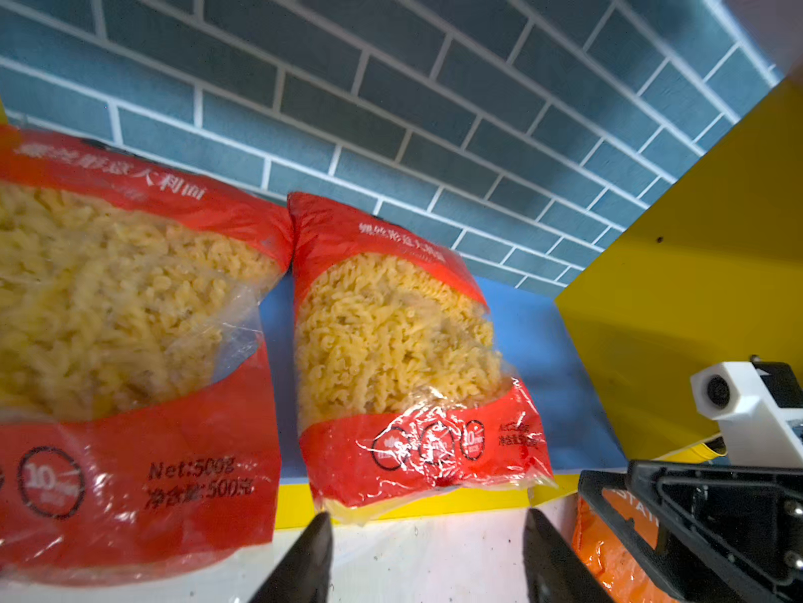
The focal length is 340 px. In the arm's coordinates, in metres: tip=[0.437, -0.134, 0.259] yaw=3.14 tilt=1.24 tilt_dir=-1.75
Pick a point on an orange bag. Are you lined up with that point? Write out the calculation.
Orange bag: pixel (600, 549)
Spot straight below the gripper: (355, 562)
Offset right in the picture: about 0.341 m
Offset up in the picture: about 0.058 m
Picture right, in the arm's axes = (cos(yaw), sin(yaw)) = (cos(3.14), sin(3.14)) = (-1.000, 0.002)
Picture up, in the arm's axes = (-sin(yaw), cos(yaw)) = (-0.002, -1.000)
Move = offset right * picture right + offset up * picture up = 0.341 * (-1.000, 0.002) + 0.058 * (-0.002, -1.000) = (-0.341, -0.057) m
Target = tip + move = (0.437, -0.134) + (-0.341, -0.057) = (0.096, -0.191) m
Length of the move = sqrt((-0.341)^2 + (-0.057)^2) = 0.346 m
Lined up (within 0.02 m)? 0.346 >= 0.02, so no
